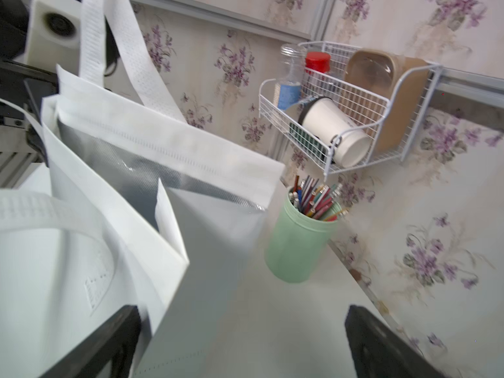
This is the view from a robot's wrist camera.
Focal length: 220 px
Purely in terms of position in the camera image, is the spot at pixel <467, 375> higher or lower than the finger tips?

The spot at pixel <467, 375> is lower in the camera image.

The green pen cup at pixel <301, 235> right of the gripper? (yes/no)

yes

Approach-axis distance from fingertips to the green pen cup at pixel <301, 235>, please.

9.7 inches or so.

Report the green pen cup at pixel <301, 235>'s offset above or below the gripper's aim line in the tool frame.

Shift 5.6 inches down.

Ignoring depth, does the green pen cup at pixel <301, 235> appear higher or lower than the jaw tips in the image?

In the image, the green pen cup at pixel <301, 235> appears higher than the jaw tips.

